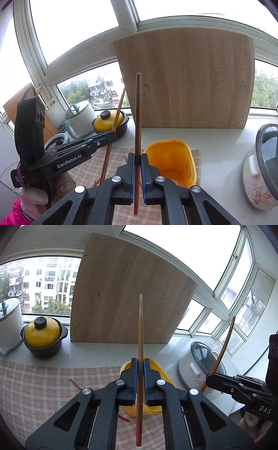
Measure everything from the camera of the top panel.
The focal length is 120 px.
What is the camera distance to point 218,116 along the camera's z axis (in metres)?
0.418

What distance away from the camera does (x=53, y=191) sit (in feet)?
0.340

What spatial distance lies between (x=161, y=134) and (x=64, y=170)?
1.465 feet

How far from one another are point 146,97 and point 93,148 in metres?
0.365

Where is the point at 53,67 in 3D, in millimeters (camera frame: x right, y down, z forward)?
(-526, -306, 555)

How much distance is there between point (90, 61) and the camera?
0.489m

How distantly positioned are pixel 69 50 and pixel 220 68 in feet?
2.249

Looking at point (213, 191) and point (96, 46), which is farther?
point (96, 46)

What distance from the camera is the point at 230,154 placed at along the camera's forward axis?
0.325 meters

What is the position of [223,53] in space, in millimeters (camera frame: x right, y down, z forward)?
(296, -220, 293)

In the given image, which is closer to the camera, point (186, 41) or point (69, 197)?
point (69, 197)

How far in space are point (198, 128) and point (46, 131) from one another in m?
0.945

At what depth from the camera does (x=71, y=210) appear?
3.9cm

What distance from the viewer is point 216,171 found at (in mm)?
298

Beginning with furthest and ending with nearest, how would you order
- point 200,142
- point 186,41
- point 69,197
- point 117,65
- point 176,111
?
point 117,65
point 176,111
point 200,142
point 186,41
point 69,197

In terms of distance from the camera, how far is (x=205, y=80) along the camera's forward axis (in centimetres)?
37.1

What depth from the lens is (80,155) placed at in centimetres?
11.2

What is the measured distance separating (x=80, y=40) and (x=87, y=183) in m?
0.666

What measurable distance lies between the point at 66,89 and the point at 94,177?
2.160ft

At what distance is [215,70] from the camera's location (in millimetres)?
340

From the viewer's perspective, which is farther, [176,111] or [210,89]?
[176,111]

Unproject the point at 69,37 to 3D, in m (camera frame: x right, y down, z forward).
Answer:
(-0.364, -0.426, 0.457)

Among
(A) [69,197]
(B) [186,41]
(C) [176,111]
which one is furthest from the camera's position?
(C) [176,111]
